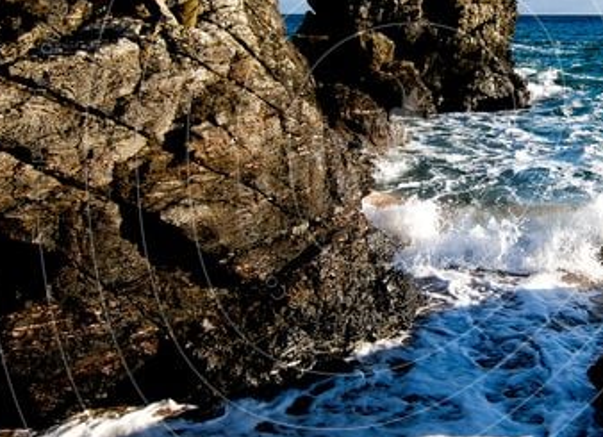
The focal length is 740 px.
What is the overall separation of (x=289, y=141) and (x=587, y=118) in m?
20.2

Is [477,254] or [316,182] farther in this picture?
[477,254]

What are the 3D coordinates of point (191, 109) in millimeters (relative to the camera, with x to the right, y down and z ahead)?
(-1250, -1280, 8909)

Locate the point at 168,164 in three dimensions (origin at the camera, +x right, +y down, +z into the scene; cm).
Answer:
(-146, -61, 862)

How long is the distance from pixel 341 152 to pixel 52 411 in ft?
16.9

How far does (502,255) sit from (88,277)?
700cm

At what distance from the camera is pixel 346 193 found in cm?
1038

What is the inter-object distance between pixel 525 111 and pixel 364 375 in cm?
2196

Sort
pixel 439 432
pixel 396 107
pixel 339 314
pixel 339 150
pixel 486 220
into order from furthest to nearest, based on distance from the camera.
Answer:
pixel 396 107 > pixel 486 220 > pixel 339 150 > pixel 339 314 > pixel 439 432

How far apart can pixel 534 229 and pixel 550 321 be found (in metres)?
3.81

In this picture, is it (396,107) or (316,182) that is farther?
(396,107)

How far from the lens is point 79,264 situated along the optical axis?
809 cm

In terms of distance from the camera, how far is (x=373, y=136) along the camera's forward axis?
2080 centimetres

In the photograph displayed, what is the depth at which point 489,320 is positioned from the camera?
393 inches

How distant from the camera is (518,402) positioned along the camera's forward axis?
26.1 ft

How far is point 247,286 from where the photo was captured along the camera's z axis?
8.70m

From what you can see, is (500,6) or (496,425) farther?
(500,6)

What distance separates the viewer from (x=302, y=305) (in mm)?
8775

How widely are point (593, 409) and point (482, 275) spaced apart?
13.8 ft

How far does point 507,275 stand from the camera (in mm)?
11692

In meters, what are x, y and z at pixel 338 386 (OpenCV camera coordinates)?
(0.43, 1.87, 8.42)

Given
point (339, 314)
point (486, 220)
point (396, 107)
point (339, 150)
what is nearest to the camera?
point (339, 314)

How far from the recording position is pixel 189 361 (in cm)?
815
